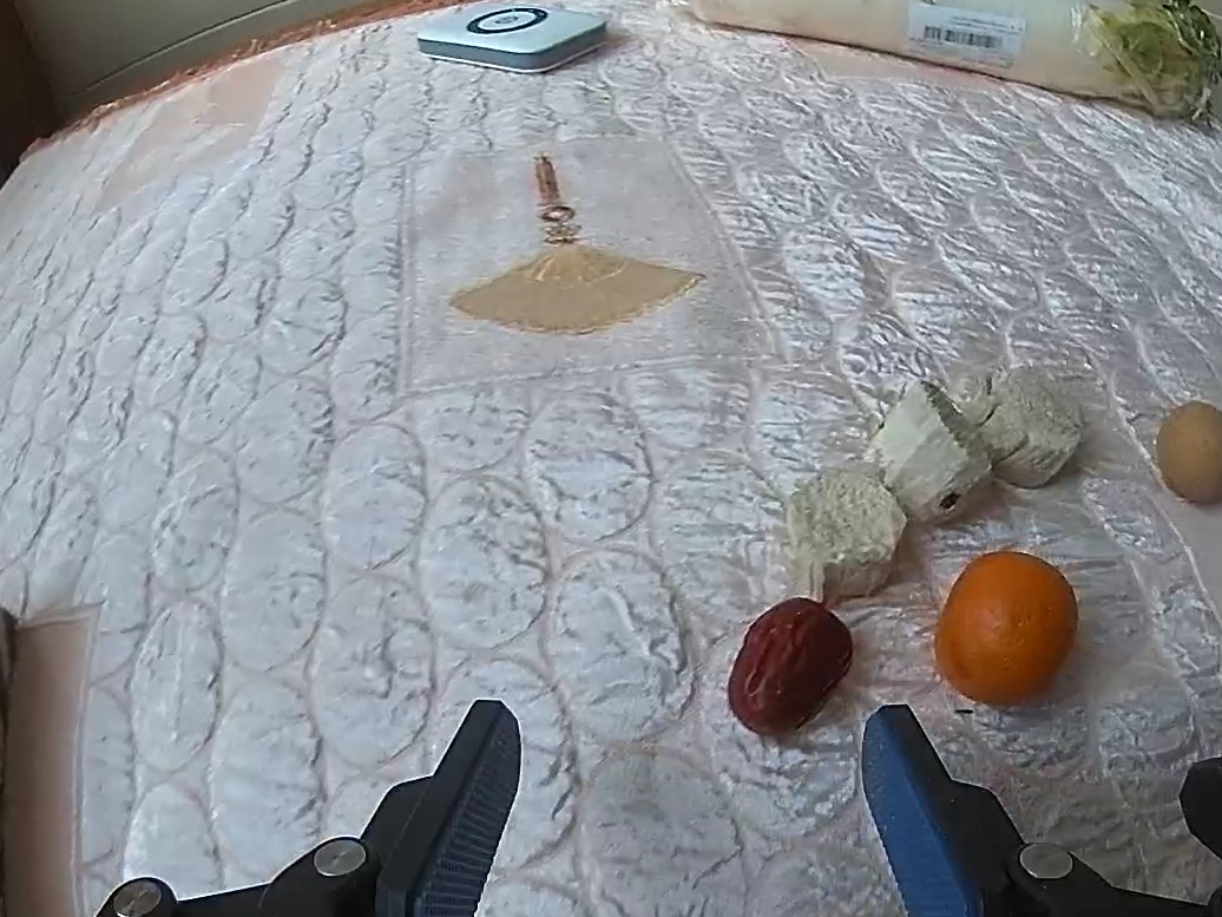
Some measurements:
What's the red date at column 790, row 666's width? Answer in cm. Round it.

2 cm

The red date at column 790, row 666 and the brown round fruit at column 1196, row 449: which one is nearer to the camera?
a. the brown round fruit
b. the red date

b

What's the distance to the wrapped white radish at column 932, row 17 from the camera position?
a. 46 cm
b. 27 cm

b

